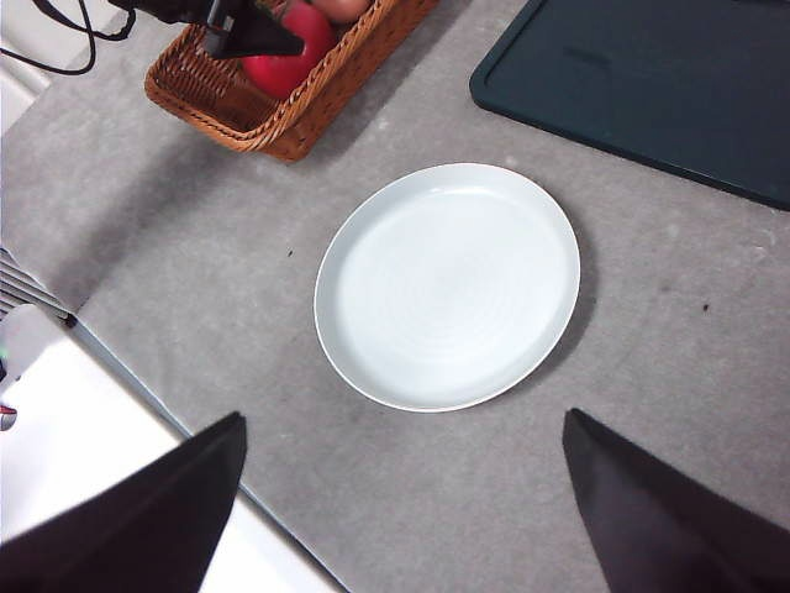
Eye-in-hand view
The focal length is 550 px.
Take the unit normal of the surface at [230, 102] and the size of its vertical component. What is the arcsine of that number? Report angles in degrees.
86
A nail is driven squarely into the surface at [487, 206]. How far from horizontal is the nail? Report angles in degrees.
85
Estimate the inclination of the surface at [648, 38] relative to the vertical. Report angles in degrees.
90
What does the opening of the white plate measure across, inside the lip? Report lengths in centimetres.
17.7
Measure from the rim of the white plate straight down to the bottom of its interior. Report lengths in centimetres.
1.4
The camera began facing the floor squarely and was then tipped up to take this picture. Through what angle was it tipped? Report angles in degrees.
33
